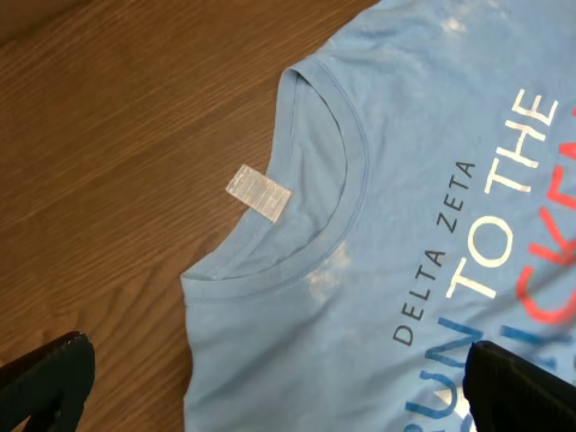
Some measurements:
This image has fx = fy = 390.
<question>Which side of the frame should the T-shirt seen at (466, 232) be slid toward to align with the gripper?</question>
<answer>Left.</answer>
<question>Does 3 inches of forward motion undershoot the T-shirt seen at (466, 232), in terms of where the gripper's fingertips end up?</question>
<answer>Yep.</answer>
